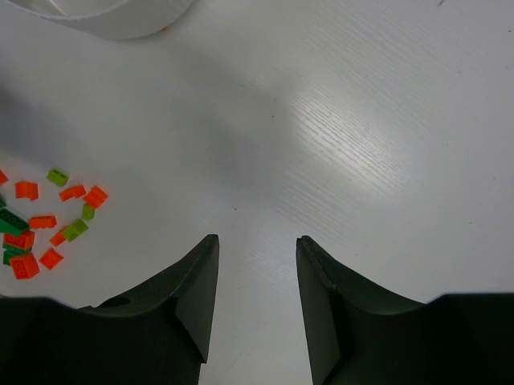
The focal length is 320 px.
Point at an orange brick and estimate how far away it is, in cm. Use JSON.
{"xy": [24, 265], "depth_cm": 32.3}
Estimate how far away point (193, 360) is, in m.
0.094
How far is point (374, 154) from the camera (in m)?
0.285
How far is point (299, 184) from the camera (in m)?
0.296
